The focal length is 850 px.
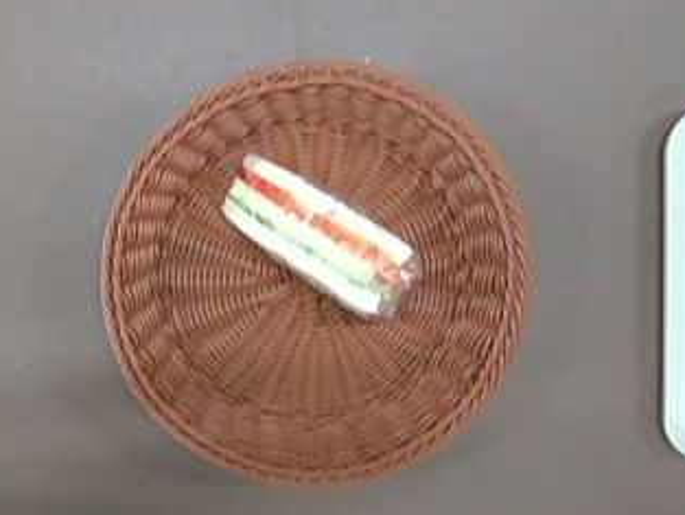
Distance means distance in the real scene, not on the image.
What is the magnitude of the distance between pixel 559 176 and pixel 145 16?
322 millimetres

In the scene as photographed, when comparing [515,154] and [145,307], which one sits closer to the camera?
[145,307]

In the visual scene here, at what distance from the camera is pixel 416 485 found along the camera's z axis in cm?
66.3

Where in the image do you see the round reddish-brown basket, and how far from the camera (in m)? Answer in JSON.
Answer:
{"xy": [182, 345], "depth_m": 0.617}

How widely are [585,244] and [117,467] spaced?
0.392 meters

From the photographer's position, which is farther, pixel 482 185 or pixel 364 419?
pixel 364 419

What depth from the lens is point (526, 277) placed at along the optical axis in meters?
0.598

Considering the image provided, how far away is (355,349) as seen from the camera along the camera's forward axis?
63.5 centimetres

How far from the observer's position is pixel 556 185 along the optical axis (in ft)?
2.136

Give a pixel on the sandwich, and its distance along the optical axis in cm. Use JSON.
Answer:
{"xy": [320, 235], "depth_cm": 53.2}

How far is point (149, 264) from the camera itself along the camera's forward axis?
59.8 cm

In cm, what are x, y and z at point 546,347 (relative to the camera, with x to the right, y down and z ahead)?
(15.2, 6.9, 66.3)

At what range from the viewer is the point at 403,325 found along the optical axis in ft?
2.090

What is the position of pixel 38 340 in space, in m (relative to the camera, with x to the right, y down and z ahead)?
(-0.231, 0.063, 0.619)

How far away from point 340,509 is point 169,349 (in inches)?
7.33

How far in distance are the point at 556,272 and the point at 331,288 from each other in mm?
213

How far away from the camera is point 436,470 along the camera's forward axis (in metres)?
0.664

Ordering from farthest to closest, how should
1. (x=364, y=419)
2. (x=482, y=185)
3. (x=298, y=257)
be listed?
(x=364, y=419), (x=482, y=185), (x=298, y=257)

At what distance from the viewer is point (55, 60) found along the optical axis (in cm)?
60.1
